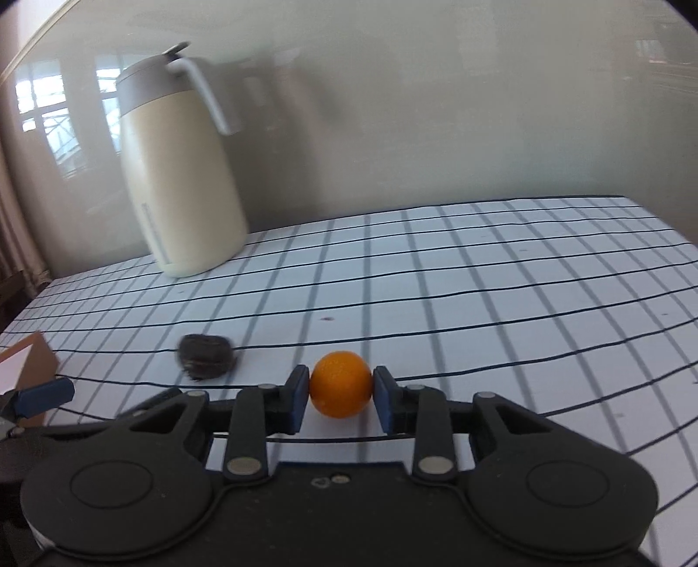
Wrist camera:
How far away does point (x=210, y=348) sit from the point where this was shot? 8.1 inches
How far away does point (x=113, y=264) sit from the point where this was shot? 19.3 inches
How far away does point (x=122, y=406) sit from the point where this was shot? 8.0 inches
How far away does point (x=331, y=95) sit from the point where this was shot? 14.4 inches
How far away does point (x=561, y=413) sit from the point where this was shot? 5.5 inches
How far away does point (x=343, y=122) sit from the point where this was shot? 15.2 inches
